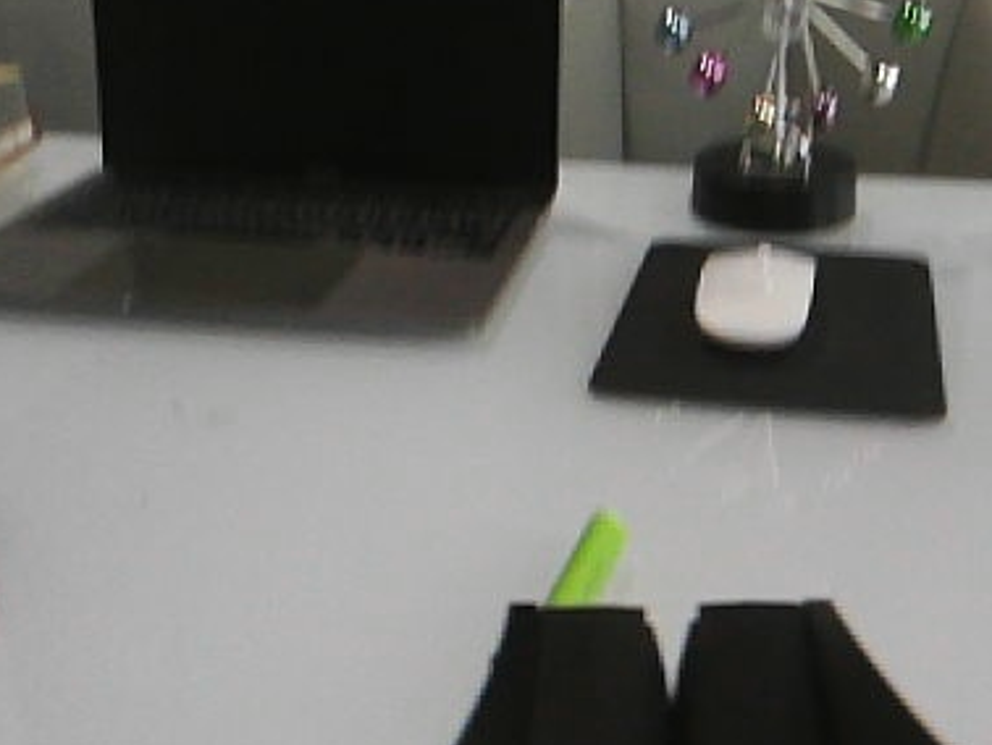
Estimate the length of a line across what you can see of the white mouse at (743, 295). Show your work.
True size ~ 5.6 cm
Edges: (696, 290), (808, 302)
Apparent size = sqrt((808 - 696)**2 + (302 - 290)**2) = 113 px
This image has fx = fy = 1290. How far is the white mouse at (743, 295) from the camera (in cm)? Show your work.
Distance from the camera = focal length * true size / apparent size = 1290 * 5.6 / 113 = 63.9 cm
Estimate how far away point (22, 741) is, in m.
0.38
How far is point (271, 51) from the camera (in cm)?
82.2
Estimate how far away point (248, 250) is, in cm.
72.6
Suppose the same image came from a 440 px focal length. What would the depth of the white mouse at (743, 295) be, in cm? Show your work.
Distance from the camera = focal length * true size / apparent size = 440 * 5.6 / 113 = 21.8 cm
